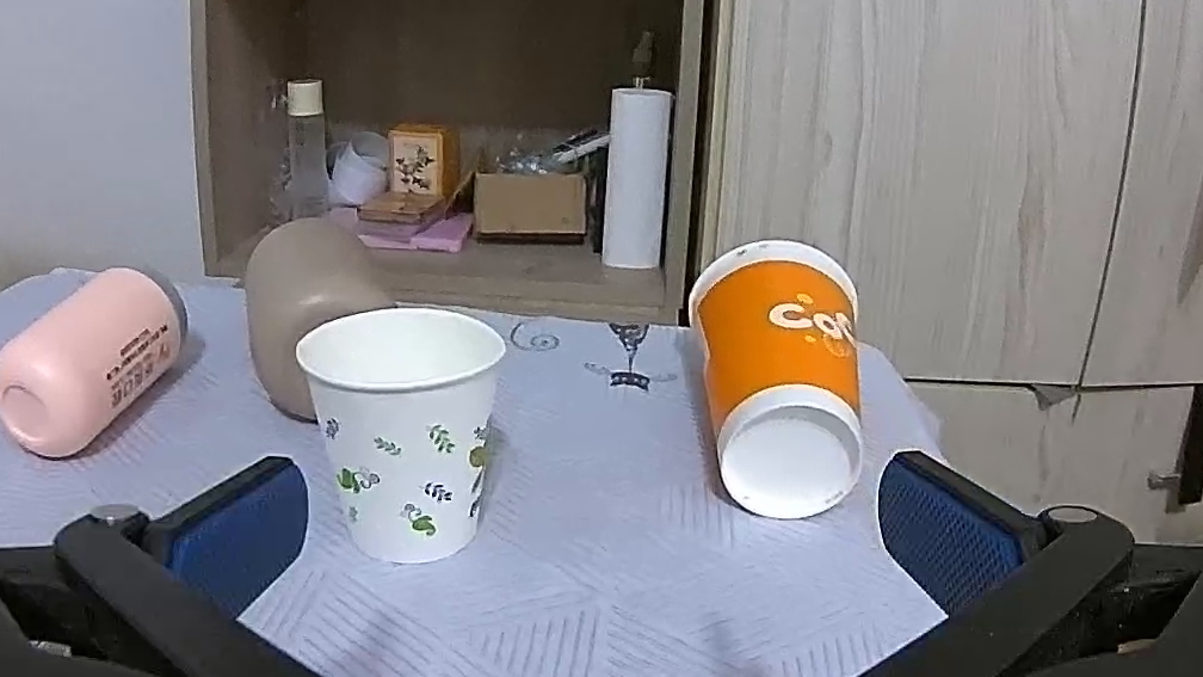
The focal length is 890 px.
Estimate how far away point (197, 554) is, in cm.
9.7
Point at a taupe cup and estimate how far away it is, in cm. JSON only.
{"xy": [304, 289], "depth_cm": 40.2}
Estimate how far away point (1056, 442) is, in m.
0.817
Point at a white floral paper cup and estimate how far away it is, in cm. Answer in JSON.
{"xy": [408, 432], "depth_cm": 30.0}
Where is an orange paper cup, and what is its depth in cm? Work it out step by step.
Location: (784, 373)
Endpoints: (703, 383), (859, 377)
Span in pixels = √((859 − 703)² + (383 − 377)²) = 156 px
Real span ≈ 7.0 cm
Distance from the camera = focal length × real span / span in pixels = 890 × 7.0 / 156 = 39.9 cm
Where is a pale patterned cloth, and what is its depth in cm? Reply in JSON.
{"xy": [603, 617], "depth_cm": 30.0}
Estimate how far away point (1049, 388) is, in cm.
79.8
